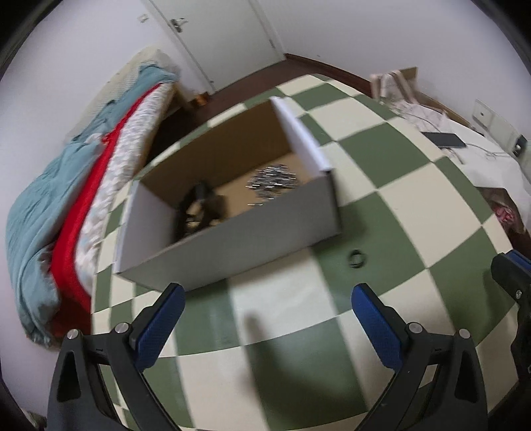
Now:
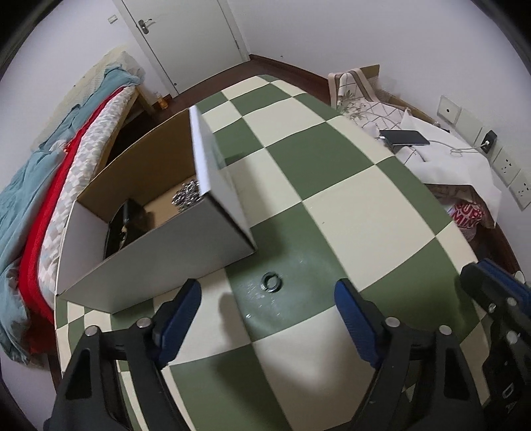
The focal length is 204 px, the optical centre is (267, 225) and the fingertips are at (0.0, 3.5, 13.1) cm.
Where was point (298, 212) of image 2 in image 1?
[373, 199]
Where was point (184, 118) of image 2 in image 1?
[266, 106]
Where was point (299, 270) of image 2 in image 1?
[380, 248]
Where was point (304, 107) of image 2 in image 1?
[364, 107]
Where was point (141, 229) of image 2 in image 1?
[216, 211]
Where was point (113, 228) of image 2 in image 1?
[181, 210]
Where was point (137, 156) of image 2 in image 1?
[214, 139]
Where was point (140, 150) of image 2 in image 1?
[218, 133]
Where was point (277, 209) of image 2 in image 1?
[356, 195]
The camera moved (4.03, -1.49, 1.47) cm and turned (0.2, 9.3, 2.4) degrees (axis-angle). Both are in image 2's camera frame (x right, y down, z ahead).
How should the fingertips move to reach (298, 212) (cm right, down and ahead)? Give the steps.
In image 1: (373, 199)
Lens distortion: too large to triangulate
Depth by eye ≈ 15.2 cm
Right of the camera = (x - centre x) × depth / focal length = (298 - 267) × 15.2 / 204 = 2.3 cm
Down from the camera = (y - centre y) × depth / focal length = (212 - 225) × 15.2 / 204 = -1.0 cm
From the fingertips = (right, down, depth) - fingertips = (2.3, -1.0, 15.2) - (0.0, 3.5, 13.1) = (2.3, -4.5, 2.1) cm
Would closing now pinch that exact spot? no
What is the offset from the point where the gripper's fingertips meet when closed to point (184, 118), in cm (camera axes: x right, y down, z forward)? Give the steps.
In image 1: (266, 106)
Lens distortion: too large to triangulate
Depth by eye ≈ 15.4 cm
Right of the camera ≈ -7.4 cm
Down from the camera ≈ -9.6 cm
From the fingertips = (right, down, depth) - fingertips = (-7.4, -9.6, 15.4) - (0.0, 3.5, 13.1) = (-7.4, -13.1, 2.3) cm
Would closing now pinch that exact spot? no
